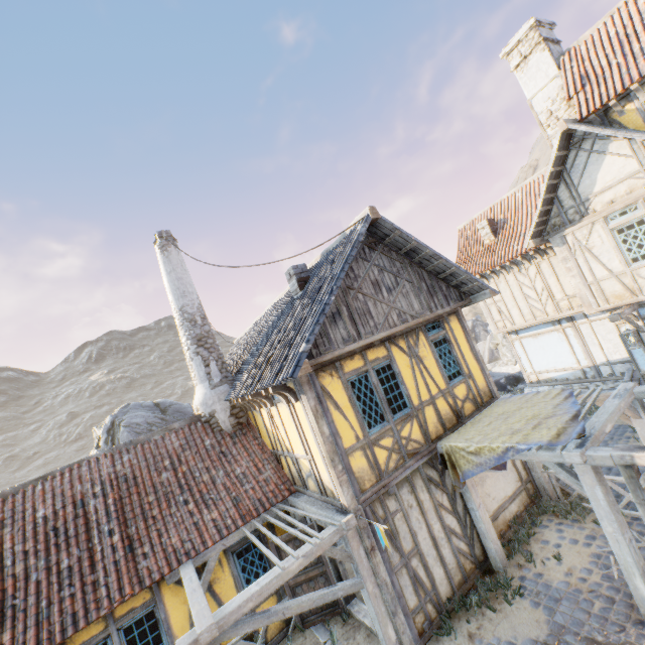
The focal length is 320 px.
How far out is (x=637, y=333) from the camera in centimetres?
1047

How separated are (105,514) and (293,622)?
525 centimetres

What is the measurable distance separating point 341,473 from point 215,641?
316 centimetres

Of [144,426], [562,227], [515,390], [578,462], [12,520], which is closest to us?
[578,462]

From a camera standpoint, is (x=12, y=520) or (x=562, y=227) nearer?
(x=12, y=520)

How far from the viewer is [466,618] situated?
21.6 ft

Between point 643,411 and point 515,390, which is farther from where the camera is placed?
point 515,390

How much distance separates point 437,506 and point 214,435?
6472 millimetres

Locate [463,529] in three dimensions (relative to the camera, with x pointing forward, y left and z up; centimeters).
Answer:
(758, -331, -487)

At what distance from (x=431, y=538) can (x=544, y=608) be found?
2.18 m

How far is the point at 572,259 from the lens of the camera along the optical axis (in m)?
11.2

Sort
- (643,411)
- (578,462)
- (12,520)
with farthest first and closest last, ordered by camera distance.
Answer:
(12,520) → (643,411) → (578,462)

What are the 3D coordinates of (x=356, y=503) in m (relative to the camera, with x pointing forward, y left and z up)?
(6.55, -0.69, -3.67)

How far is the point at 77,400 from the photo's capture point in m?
72.6

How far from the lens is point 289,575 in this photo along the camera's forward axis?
5.59m

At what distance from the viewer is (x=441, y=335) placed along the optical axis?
9.14 m

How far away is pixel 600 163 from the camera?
10.1 metres

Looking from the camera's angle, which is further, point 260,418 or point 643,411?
point 260,418

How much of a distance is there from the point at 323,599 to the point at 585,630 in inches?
178

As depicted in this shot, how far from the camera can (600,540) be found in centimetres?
714

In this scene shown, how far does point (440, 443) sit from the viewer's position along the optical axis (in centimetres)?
770

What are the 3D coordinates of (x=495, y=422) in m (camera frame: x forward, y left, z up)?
(7.54, -4.04, -2.34)

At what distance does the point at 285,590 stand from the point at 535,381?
45.5 ft
